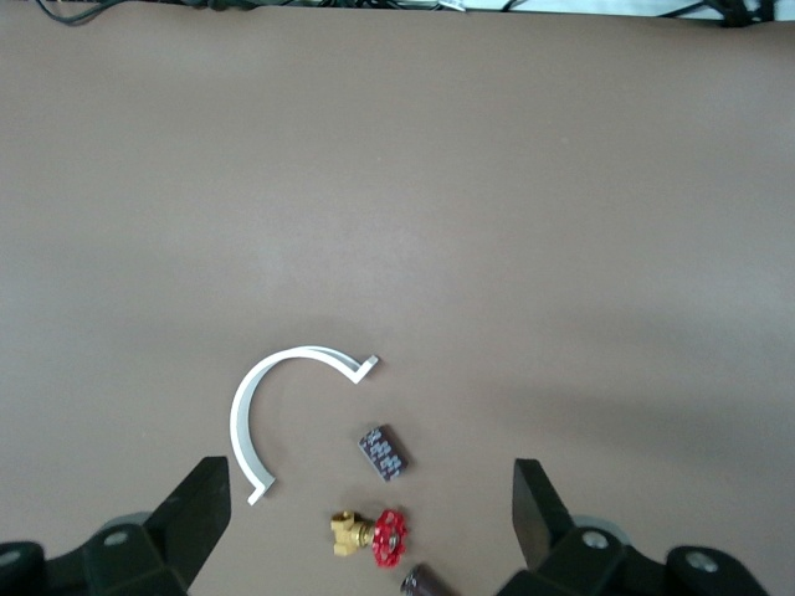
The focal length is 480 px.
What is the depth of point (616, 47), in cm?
43.1
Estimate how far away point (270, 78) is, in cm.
49.7
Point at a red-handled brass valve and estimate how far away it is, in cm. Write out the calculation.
Pixel: (385, 534)
Endpoints: (336, 538), (405, 538)
Size in pixels = 405 − 336 = 69 px
True size ≈ 6.9 cm
Depth = focal length × true size ÷ size in pixels = 480 × 6.9 ÷ 69 = 48.0 cm
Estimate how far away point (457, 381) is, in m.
0.469
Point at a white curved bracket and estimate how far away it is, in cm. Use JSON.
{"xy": [329, 356], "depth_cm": 46.9}
